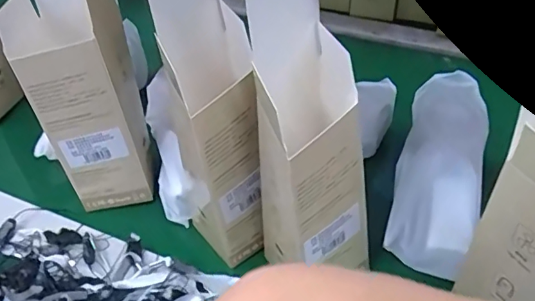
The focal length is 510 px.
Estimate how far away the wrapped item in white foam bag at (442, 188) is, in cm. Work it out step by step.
Edges: (457, 70), (424, 273)
Actual span ≈ 17.3 cm
Span in pixels = sqrt((457 - 424)^2 + (273 - 70)^2) = 206 px
Distance = focal length * actual span / span in pixels = 510 * 17.3 / 206 = 42.8 cm
